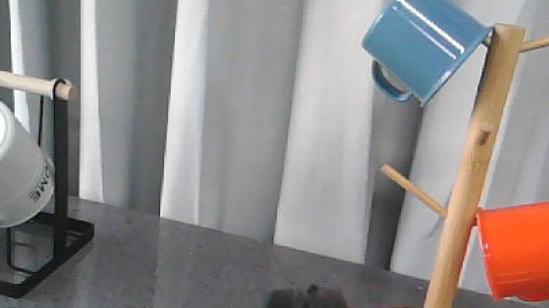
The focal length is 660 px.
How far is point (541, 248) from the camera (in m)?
0.49
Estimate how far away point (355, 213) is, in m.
0.70
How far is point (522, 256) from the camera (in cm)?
48.9
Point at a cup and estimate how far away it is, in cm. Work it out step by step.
Pixel: (424, 35)
Edges: (380, 86), (454, 1)
Apparent span = √((454 - 380)² + (86 - 1)²) = 113 px
Actual span ≈ 8.7 cm
Depth = focal length × actual span / apparent span = 660 × 8.7 / 113 = 50.8 cm
